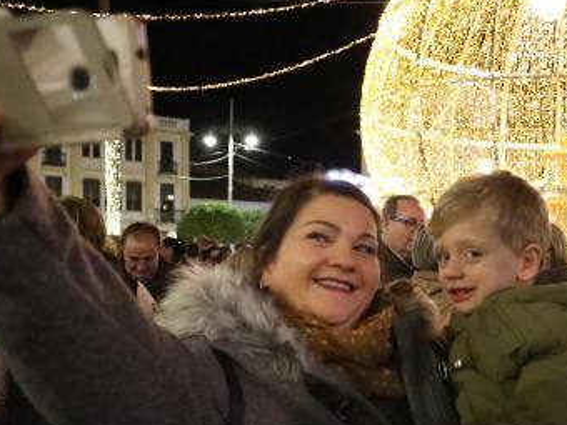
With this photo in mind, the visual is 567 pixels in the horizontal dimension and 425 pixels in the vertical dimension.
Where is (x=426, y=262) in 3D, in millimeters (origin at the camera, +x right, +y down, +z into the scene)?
(715, 250, 4384)

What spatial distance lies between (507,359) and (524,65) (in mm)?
9002

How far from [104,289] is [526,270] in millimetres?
1196

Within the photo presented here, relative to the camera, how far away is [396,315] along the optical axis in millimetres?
1695

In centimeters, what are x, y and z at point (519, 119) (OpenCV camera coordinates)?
(275, -110, 1011)

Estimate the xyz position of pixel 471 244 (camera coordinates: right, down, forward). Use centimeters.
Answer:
(44, 7, 204)

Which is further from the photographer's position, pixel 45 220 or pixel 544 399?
pixel 544 399

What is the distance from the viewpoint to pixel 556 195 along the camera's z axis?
10155 millimetres

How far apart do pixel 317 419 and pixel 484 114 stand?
9189mm

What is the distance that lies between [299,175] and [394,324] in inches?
15.9

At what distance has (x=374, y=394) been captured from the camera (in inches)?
62.2

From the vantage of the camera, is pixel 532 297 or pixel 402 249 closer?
pixel 532 297

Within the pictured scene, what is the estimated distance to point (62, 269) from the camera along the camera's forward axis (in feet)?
3.67

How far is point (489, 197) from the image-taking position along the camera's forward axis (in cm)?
206

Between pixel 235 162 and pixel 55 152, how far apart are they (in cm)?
2007

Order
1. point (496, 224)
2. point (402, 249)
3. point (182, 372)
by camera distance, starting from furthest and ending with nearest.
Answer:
point (402, 249), point (496, 224), point (182, 372)

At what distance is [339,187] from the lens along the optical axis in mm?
1776

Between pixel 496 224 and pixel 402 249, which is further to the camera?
pixel 402 249

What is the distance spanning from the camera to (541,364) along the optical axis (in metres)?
1.65

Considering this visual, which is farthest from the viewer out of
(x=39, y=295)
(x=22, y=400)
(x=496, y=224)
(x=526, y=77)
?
(x=526, y=77)

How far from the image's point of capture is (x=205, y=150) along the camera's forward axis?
245 ft

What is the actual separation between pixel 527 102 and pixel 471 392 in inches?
348

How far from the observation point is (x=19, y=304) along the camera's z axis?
1.10 meters
